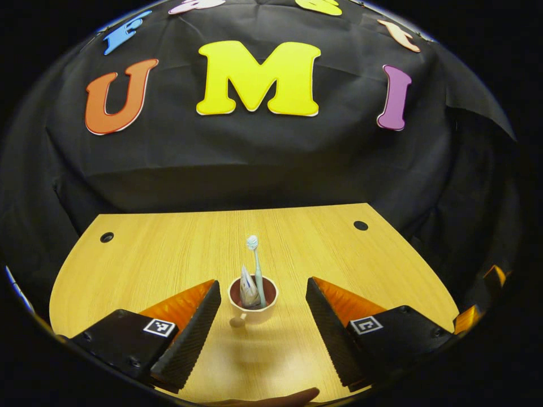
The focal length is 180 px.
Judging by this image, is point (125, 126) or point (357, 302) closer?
point (357, 302)

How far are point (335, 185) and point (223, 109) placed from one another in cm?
45.4

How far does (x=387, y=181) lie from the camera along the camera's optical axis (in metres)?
0.619

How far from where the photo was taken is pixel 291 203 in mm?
615

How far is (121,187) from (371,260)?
78.7cm

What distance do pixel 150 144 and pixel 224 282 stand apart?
0.458 m

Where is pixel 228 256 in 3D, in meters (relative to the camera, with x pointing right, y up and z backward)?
(-0.101, -0.143, -0.400)

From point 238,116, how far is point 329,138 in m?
0.276

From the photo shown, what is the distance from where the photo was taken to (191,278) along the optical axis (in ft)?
1.071

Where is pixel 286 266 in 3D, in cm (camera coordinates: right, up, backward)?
(3.5, -16.0, -38.2)

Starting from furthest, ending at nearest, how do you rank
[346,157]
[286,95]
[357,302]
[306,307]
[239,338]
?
[346,157] → [286,95] → [306,307] → [239,338] → [357,302]

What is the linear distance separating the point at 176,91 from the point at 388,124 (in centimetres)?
67.0

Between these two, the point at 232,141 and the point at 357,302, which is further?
the point at 232,141

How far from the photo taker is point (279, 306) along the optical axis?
28.8 centimetres

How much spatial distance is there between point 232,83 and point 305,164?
344 mm

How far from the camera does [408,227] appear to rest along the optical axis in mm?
708

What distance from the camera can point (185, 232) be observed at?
0.462 meters

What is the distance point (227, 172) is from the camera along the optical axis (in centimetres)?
50.4

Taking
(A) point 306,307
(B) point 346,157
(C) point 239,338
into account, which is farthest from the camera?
(B) point 346,157

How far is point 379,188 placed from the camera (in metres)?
0.638

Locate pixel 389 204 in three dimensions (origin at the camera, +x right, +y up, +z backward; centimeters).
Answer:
(51.9, -0.3, -67.0)

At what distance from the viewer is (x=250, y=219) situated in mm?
542

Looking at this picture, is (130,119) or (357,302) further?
(130,119)
